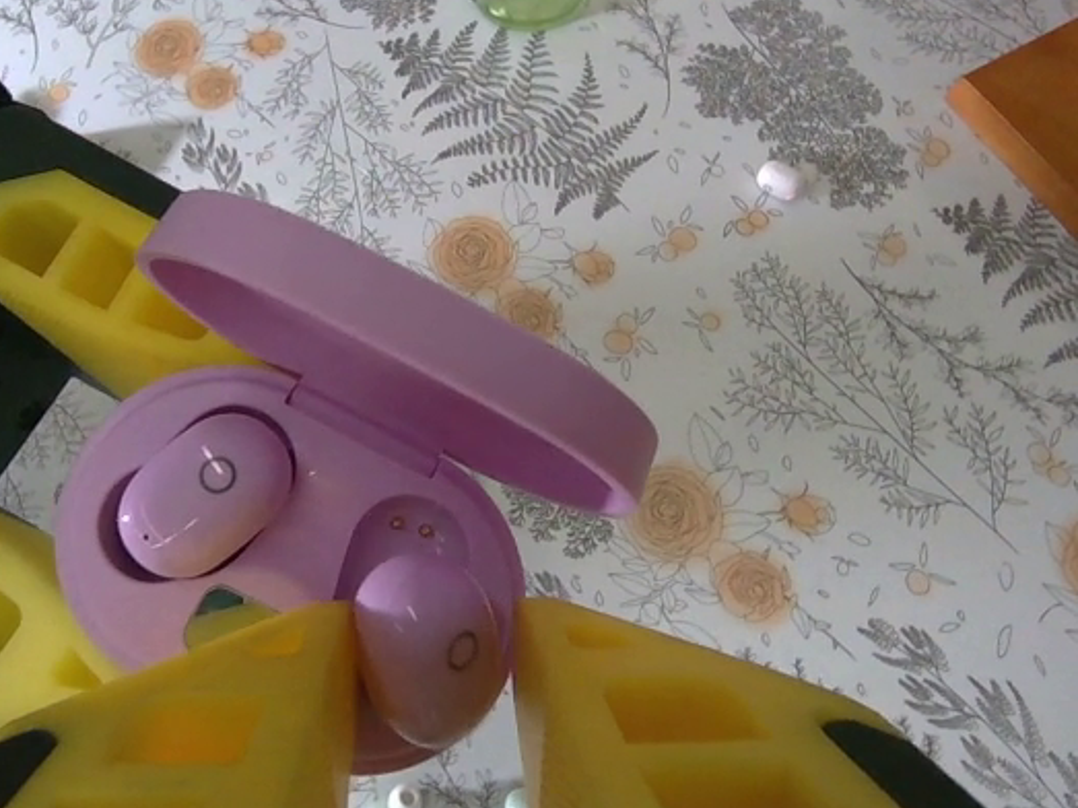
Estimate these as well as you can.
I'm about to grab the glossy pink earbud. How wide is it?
Maybe 1.5 cm.

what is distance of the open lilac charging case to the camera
9.9 cm, roughly.

